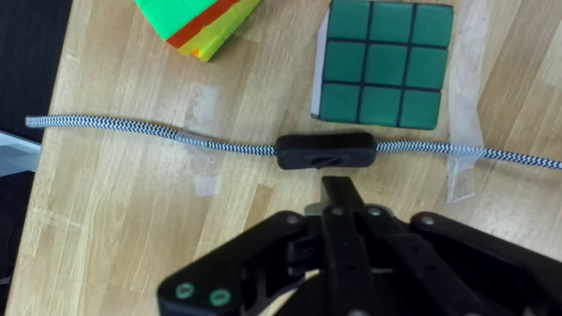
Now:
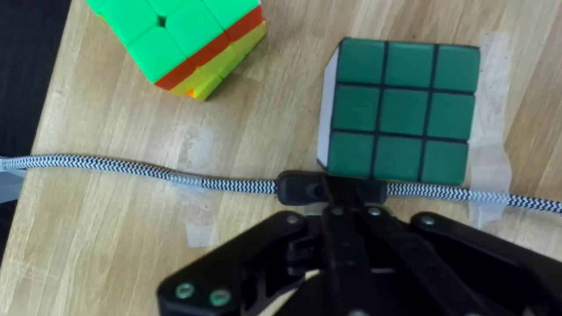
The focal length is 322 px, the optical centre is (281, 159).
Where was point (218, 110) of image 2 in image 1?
[220, 71]
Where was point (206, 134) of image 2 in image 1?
[209, 93]
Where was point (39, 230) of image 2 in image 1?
[60, 182]
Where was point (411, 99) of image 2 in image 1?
[392, 53]
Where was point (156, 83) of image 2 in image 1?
[167, 40]
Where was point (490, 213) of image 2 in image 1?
[465, 163]
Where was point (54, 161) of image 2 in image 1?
[71, 121]
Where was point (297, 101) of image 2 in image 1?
[292, 61]
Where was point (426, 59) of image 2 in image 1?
[406, 17]
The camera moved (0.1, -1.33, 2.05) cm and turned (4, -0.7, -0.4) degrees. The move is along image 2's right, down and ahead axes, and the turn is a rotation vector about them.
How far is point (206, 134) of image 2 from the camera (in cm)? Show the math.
Same point in image 1: (209, 93)
Lens distortion: small
Without the rotation = (209, 93) rotated by (-4, 0.7, 0.4) degrees = (214, 116)
Disparity in y = 116 - 134 = -18 px
Pixels from centre = 116 - 159 = -43 px
Depth = (focal length × move down - pixels from centre × move ahead) / disparity = (322 × (-1.33) - (-43) × 2.05) / (-18) = (-428.26 - (-88.15)) / (-18) = -340.11 / (-18) = 18.9 cm
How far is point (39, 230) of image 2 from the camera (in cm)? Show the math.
Same point in image 1: (60, 182)
Lens distortion: small
Without the rotation = (60, 182) rotated by (-4, 0.7, 0.4) degrees = (64, 203)
Disparity in y = 203 - 230 = -27 px
Pixels from centre = 203 - 159 = 44 px
Depth = (focal length × move down - pixels from centre × move ahead) / disparity = (322 × (-1.33) - 44 × 2.05) / (-27) = (-428.26 - 90.2) / (-27) = -518.46 / (-27) = 19.2 cm
